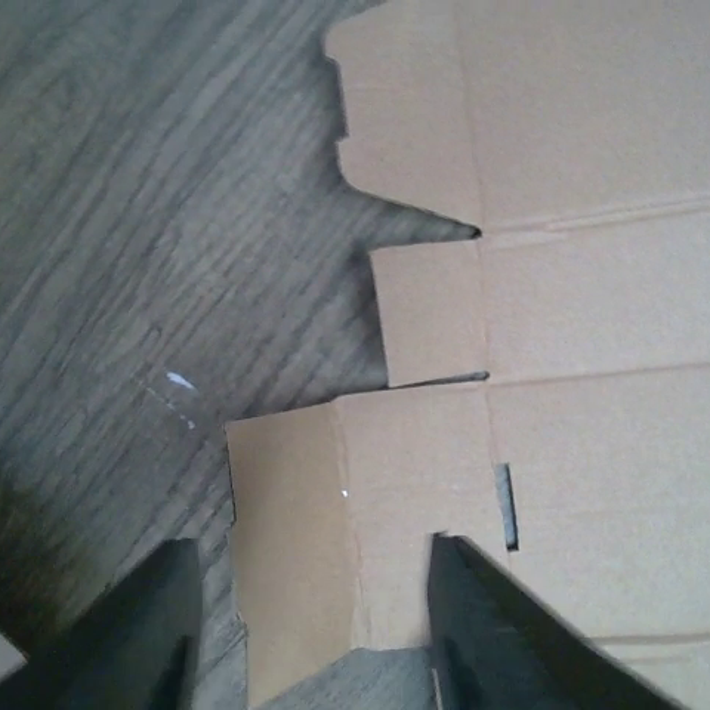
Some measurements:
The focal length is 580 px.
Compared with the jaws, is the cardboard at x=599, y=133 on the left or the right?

right

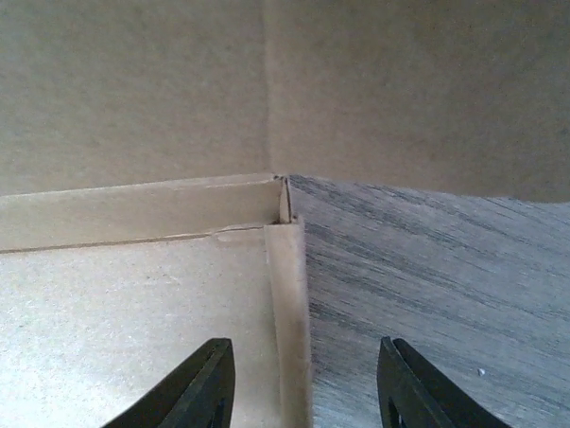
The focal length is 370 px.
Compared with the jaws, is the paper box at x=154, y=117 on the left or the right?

left

